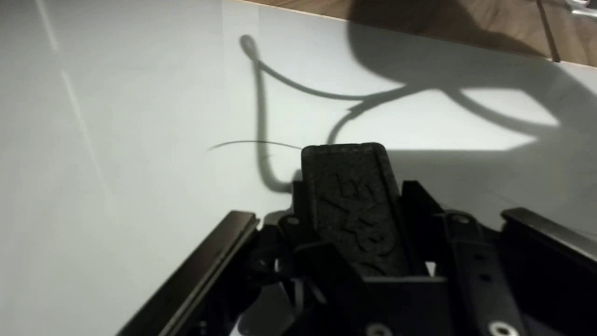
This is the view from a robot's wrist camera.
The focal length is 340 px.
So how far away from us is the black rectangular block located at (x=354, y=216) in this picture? That's 0.145 m.
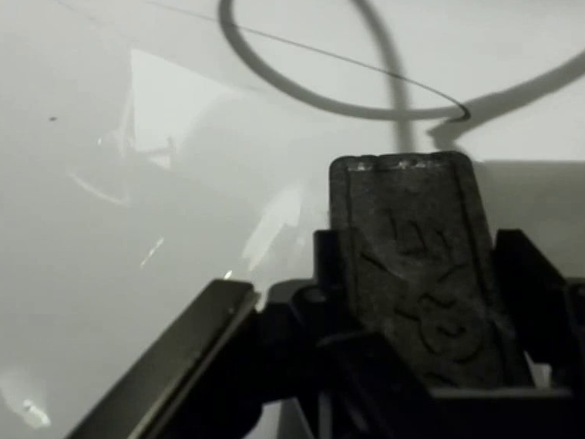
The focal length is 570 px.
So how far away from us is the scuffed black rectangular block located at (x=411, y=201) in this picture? That's 0.162 m.
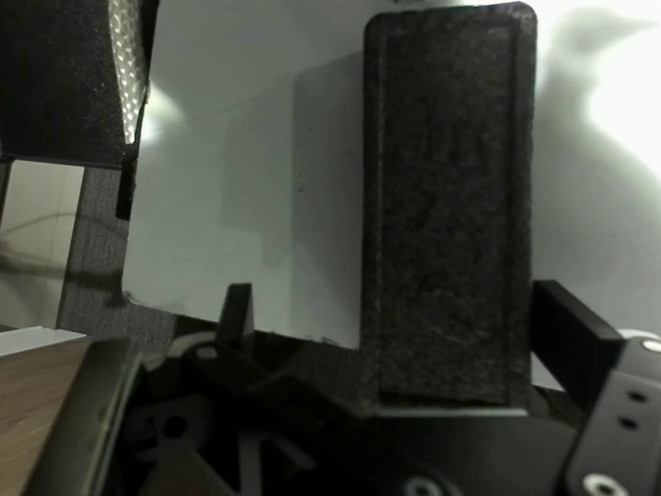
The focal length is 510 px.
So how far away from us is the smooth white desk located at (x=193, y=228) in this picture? That's 0.204 m.
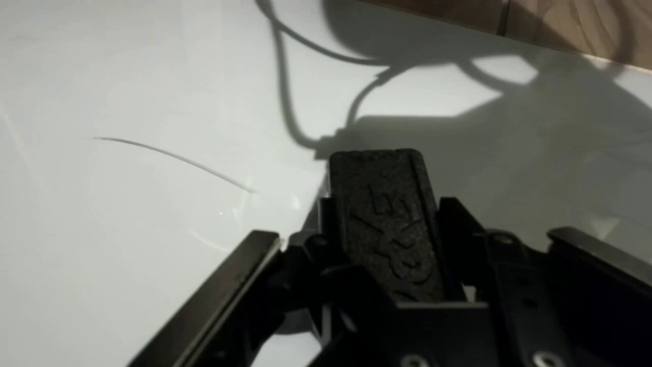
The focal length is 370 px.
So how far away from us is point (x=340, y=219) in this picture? That's 0.147 m.
